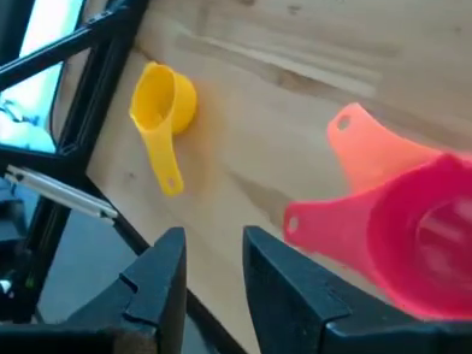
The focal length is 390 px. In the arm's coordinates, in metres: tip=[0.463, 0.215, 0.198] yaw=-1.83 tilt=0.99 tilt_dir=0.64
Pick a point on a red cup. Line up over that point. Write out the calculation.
Red cup: pixel (456, 241)
Spot straight below the gripper: (437, 248)
Error right in the image ≈ 0.009 m
Error up in the image ≈ 0.004 m
Image right, in the arm's axes = (cos(yaw), sin(yaw)) = (cos(-1.83), sin(-1.83)) = (-0.256, -0.967)
Image up, in the arm's axes = (-sin(yaw), cos(yaw)) = (0.967, -0.256)
Move = error right × image right + error up × image up = 0.009 × (-0.256, -0.967) + 0.004 × (0.967, -0.256) = (0.002, -0.010) m
Goal = tip + move = (0.463, 0.215) + (0.002, -0.010) = (0.465, 0.205) m
Distance to move = √(0.002² + (-0.010)²) = 0.010 m
Lined up already (within 0.02 m)? 0.010 < 0.02, so yes
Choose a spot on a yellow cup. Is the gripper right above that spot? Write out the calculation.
Yellow cup: pixel (164, 110)
Spot straight below the gripper: (437, 248)
Error right in the image ≈ -0.246 m
Error up in the image ≈ 0.150 m
Image right, in the arm's axes = (cos(yaw), sin(yaw)) = (cos(-1.83), sin(-1.83)) = (-0.256, -0.967)
Image up, in the arm's axes = (-sin(yaw), cos(yaw)) = (0.967, -0.256)
Move = error right × image right + error up × image up = -0.246 × (-0.256, -0.967) + 0.150 × (0.967, -0.256) = (0.208, 0.199) m
Goal = tip + move = (0.463, 0.215) + (0.208, 0.199) = (0.671, 0.414) m
Distance to move = √(0.208² + 0.199²) = 0.288 m
Lined up (within 0.02 m)? 0.288 ≥ 0.02, so no
